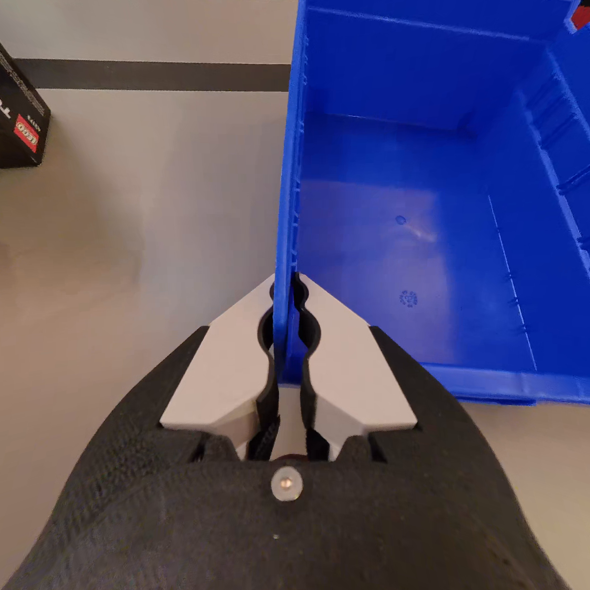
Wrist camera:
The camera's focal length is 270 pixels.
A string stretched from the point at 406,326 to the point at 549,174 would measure 16.0 centimetres.
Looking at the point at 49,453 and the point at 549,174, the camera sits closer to the point at 49,453.
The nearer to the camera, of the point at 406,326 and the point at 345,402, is the point at 345,402.
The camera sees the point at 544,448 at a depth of 18.1 centimetres.
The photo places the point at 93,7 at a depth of 32.3 centimetres.
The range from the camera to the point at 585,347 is 17.4 centimetres.
